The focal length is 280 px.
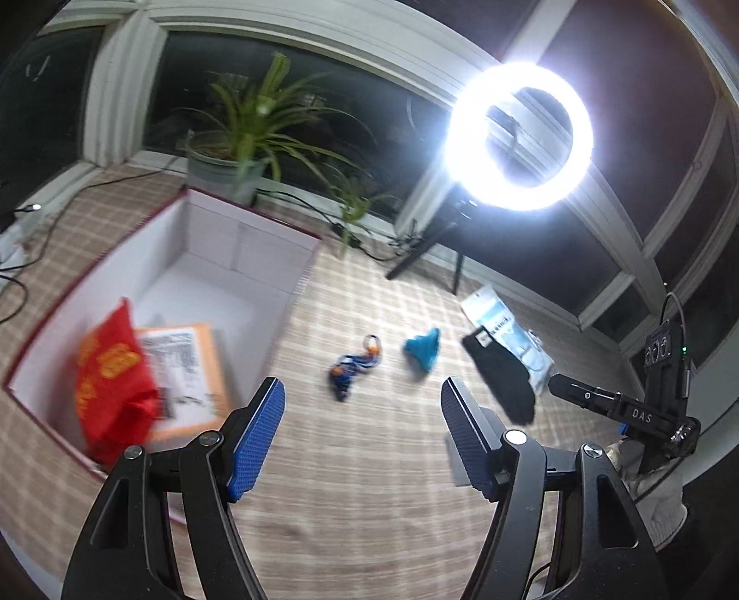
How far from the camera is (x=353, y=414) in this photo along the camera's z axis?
30.1 cm

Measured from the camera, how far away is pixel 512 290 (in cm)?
77.1

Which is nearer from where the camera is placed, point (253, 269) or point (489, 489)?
point (489, 489)

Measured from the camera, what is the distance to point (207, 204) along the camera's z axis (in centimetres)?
29.2

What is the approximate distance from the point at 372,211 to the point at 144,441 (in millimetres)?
591

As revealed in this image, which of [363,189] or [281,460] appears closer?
[281,460]

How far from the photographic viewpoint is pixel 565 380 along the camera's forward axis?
0.19 metres

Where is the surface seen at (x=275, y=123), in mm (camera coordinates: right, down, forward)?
(-150, -314, 393)

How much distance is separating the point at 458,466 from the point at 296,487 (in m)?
0.20

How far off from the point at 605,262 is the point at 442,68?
0.88 meters

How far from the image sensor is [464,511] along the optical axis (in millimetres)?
261

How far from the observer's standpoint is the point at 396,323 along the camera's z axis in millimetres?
439

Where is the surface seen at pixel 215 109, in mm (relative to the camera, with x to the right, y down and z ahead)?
(-296, -394, 406)

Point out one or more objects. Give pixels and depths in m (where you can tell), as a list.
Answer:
- potted plant (240, 157): 0.285 m
- pale blue-white packet (504, 323): 0.545 m
- red pouch (111, 369)
- dark-red box (240, 252): 0.338 m
- orange packet (185, 365): 0.204 m
- ring light (520, 139)

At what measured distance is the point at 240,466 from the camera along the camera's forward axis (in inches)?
2.66

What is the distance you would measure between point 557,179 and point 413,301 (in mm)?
355

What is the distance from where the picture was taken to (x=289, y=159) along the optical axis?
0.51 meters

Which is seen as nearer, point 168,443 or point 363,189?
point 168,443
